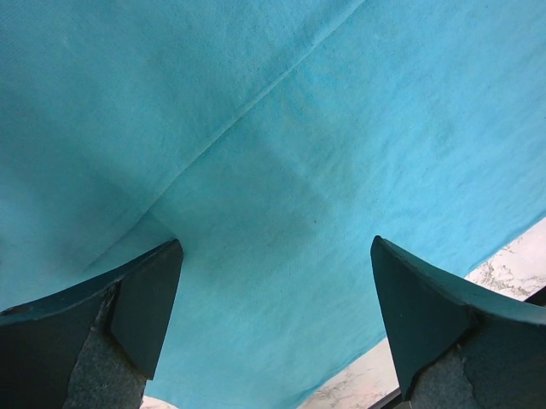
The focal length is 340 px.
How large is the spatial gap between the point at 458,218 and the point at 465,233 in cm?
1.8

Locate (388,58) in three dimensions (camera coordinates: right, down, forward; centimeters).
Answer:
(4.4, -5.9, 13.4)

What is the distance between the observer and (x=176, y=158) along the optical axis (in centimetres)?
12.8

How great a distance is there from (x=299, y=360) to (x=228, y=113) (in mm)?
183

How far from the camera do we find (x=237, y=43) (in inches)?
4.44

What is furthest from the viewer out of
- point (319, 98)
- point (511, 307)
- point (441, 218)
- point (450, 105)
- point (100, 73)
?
point (441, 218)

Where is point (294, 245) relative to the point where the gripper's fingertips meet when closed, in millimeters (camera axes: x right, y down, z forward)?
(10, 2, 24)

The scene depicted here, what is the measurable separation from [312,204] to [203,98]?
0.072 meters

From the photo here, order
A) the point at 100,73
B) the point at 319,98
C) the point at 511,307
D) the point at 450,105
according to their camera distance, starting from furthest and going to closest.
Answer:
1. the point at 450,105
2. the point at 319,98
3. the point at 100,73
4. the point at 511,307

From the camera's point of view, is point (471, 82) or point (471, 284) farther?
point (471, 82)

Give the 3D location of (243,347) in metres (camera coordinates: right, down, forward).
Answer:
(-0.021, 0.087, 0.206)

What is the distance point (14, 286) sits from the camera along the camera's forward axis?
0.135m

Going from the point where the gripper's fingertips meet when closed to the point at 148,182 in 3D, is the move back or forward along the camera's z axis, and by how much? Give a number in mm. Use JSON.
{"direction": "back", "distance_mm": 20}

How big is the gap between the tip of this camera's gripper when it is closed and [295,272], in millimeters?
41

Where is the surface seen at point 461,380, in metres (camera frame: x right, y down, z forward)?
(0.043, 0.040, 0.077)

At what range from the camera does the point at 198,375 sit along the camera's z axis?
20.7 cm

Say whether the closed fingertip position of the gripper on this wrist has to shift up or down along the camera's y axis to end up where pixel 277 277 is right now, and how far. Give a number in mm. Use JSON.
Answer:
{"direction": "down", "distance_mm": 20}

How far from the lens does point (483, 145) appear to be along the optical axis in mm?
177

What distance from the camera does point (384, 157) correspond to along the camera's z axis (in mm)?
161

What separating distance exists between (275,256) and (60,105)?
0.368 feet

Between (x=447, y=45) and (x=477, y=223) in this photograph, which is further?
(x=477, y=223)

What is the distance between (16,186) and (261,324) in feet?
0.461

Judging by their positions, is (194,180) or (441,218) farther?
(441,218)

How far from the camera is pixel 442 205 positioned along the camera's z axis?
0.634 feet

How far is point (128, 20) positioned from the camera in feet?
0.328

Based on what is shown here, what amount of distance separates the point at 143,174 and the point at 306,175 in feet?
0.226

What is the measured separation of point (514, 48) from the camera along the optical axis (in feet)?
0.494
